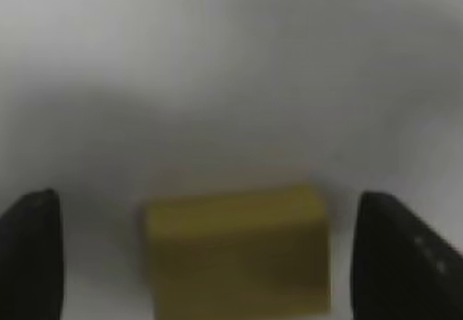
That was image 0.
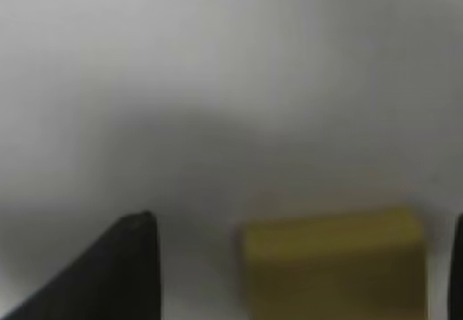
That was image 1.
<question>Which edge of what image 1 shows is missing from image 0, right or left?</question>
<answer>left</answer>
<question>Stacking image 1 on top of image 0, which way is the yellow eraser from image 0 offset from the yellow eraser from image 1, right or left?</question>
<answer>left</answer>
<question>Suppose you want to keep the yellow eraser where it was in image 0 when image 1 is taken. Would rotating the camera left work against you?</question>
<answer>yes</answer>
